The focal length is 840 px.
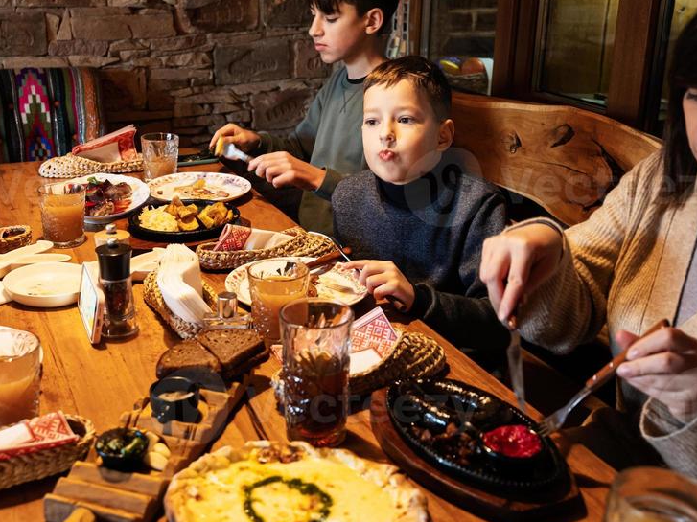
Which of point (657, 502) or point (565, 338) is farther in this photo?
point (565, 338)

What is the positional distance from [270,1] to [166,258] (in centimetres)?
262

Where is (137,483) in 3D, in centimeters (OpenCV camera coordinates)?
(-26, 27, 103)

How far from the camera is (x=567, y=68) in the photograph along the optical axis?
10.4ft

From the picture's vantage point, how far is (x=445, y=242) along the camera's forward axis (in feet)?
6.50

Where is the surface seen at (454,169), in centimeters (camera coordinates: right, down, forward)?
(25, -22, 207)

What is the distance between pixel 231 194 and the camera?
2.35m

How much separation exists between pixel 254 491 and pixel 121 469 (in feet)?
0.57

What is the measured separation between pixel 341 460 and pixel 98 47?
308cm

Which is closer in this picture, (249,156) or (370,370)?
(370,370)

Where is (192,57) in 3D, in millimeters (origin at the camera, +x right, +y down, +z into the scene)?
(-744, -967, 3900)

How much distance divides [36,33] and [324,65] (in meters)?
1.39

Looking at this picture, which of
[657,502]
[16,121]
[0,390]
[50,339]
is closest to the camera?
[657,502]

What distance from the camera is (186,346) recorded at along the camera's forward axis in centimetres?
139

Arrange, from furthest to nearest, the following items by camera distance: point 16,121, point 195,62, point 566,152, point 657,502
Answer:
point 195,62
point 16,121
point 566,152
point 657,502

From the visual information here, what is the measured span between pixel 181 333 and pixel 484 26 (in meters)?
2.50

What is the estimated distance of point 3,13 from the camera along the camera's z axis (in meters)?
3.46

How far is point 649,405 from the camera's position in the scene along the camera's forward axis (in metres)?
1.27

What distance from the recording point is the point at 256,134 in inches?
110

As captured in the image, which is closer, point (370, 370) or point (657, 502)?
point (657, 502)

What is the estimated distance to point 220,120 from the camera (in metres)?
4.07

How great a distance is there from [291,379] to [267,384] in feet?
0.57

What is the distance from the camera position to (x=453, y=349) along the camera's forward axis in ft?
4.95
